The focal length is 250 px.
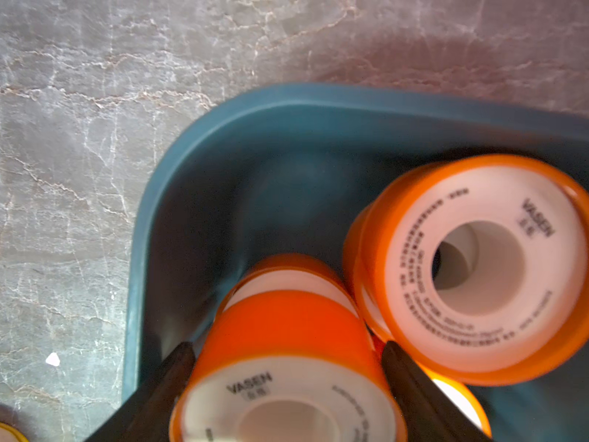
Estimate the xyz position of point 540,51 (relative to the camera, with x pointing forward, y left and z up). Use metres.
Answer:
(0.124, -0.120, 0.077)

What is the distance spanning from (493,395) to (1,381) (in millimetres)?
288

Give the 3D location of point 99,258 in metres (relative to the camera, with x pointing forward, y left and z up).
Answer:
(0.143, 0.115, -0.021)

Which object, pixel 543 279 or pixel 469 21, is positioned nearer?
pixel 543 279

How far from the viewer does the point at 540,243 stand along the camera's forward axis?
8.5 cm

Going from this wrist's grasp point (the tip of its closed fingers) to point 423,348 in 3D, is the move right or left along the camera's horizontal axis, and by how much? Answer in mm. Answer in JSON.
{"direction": "right", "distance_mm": 47}

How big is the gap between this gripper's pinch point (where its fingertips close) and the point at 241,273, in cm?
5.3

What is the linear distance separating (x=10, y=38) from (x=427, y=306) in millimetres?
238

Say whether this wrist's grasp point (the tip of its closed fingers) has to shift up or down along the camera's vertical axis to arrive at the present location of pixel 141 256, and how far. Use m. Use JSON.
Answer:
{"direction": "up", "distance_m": 0.039}

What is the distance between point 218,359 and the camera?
0.065 meters

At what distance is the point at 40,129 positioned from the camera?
0.134 metres

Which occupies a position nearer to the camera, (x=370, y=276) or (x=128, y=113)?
(x=370, y=276)

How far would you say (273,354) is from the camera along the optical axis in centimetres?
6.1

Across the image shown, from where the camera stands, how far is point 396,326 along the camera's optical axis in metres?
0.087

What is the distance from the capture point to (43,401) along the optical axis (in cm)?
15.5

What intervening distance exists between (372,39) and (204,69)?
0.288ft

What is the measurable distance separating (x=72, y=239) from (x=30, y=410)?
0.113 metres

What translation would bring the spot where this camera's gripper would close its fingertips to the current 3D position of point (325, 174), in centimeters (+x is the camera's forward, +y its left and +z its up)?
(3.2, -1.9, 7.2)

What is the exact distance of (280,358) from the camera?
0.061 metres

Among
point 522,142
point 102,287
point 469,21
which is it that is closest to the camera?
point 522,142

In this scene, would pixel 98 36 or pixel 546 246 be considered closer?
pixel 546 246

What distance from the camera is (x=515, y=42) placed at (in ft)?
0.406

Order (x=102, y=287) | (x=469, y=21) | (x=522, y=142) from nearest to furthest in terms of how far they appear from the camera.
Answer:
1. (x=522, y=142)
2. (x=469, y=21)
3. (x=102, y=287)

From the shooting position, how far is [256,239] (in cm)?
13.4

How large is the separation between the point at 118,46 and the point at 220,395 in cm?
16.2

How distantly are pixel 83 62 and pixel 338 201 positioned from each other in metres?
0.155

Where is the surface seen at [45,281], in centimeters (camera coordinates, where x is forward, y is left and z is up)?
(14.5, 15.2, -3.5)
